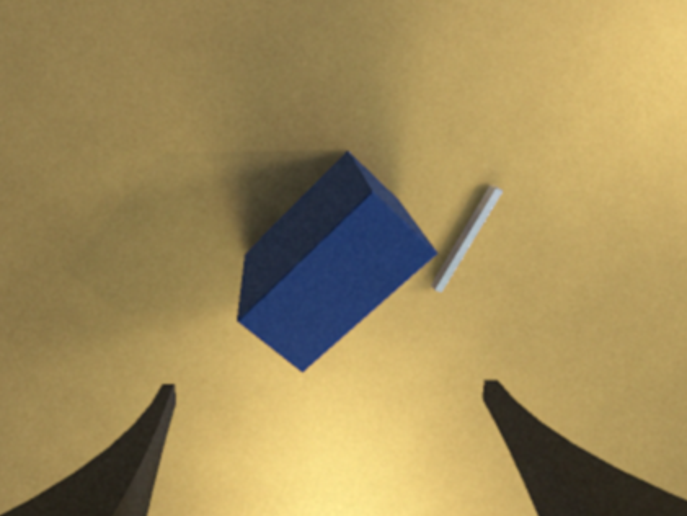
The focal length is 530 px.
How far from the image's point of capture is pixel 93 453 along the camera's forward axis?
33.0cm

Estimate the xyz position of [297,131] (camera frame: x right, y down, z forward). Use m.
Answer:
(-0.023, -0.064, 0.264)

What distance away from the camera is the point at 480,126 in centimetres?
27.6

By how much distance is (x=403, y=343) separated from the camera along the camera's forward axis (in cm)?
32.4

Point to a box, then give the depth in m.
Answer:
(328, 263), 0.216 m

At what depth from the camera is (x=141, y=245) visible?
0.278 metres

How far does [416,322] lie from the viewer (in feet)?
1.045

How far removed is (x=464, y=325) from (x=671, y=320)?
0.121 m

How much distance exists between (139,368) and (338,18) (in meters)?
0.225

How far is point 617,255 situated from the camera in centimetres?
31.6

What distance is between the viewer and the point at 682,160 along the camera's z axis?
0.297 meters

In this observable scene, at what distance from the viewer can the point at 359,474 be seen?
362mm

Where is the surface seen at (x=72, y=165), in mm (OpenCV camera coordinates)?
(-139, -48, 256)
